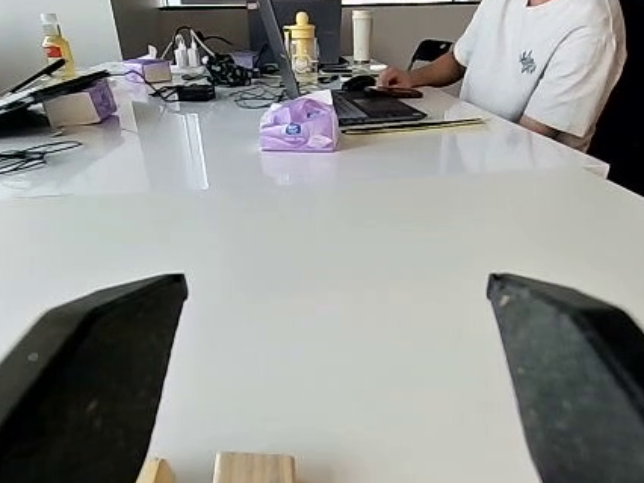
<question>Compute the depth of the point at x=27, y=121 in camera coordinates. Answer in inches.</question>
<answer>about 35.7 in</answer>
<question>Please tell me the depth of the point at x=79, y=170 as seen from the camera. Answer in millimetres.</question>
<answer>about 662 mm</answer>
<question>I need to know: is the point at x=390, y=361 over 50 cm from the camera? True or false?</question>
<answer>false</answer>
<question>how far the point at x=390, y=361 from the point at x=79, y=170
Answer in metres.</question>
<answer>about 0.565 m</answer>
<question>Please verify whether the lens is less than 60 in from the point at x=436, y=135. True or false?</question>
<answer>true</answer>
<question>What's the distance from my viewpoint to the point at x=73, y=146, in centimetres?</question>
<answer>about 77.8 cm</answer>
